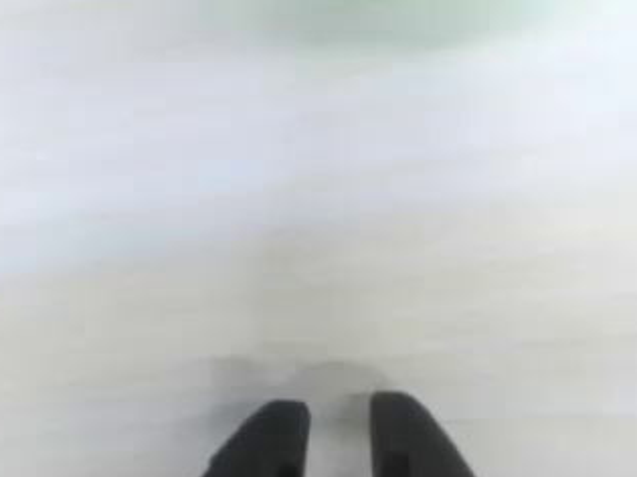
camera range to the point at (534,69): 11.9cm.
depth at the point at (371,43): 12.0cm.
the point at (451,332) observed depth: 12.1cm.
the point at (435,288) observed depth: 12.1cm.
